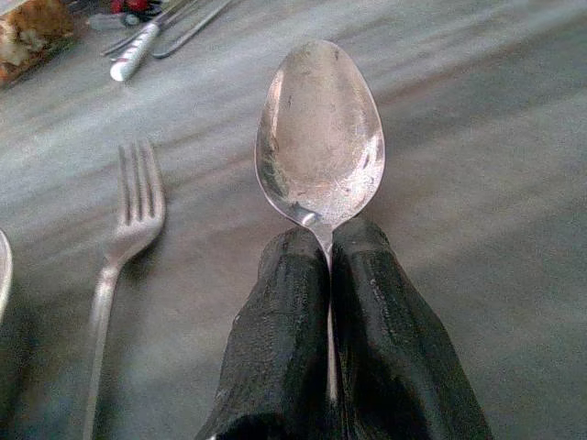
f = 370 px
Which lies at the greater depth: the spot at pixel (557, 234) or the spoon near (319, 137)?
The spoon near (319, 137)
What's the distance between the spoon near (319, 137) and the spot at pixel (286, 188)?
Roughly 1.9 centimeters
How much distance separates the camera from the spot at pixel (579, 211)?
Roughly 9.6 centimeters
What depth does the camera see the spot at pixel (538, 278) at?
Roughly 8.9 centimeters
